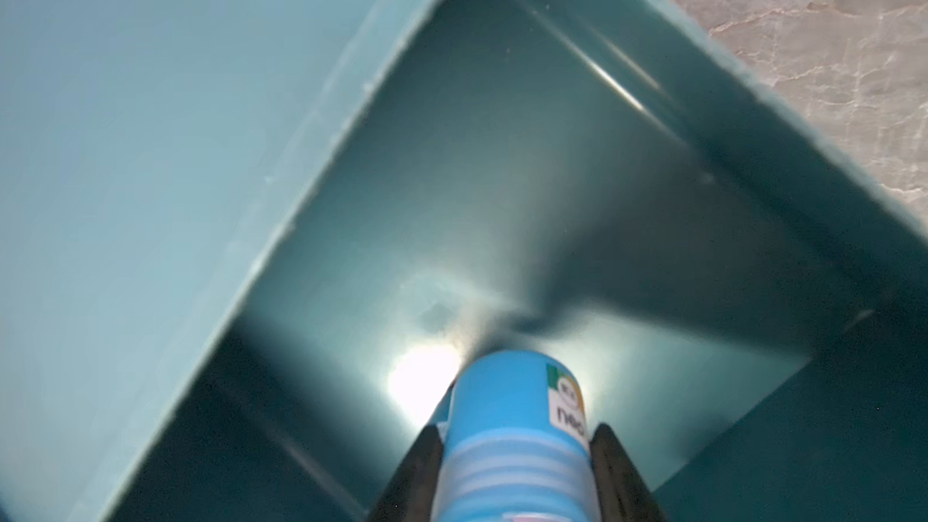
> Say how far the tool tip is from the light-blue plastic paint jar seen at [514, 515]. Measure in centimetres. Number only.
3.0
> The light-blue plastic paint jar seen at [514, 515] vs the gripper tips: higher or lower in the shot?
lower
